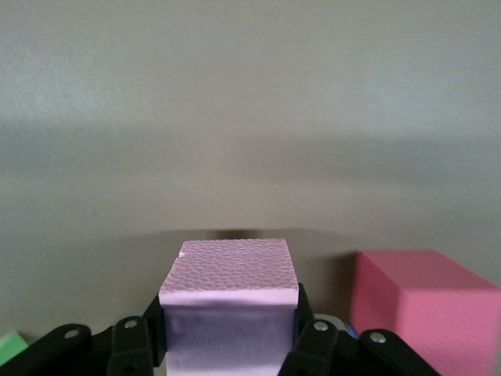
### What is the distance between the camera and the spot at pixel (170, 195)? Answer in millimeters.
197 millimeters

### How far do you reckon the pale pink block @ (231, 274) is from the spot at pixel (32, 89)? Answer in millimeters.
162 millimeters

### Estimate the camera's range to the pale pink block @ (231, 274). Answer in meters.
0.136 meters

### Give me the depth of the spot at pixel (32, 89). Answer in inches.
7.0 inches

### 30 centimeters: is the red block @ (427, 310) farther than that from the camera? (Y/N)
N

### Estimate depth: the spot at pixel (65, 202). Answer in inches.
7.6 inches

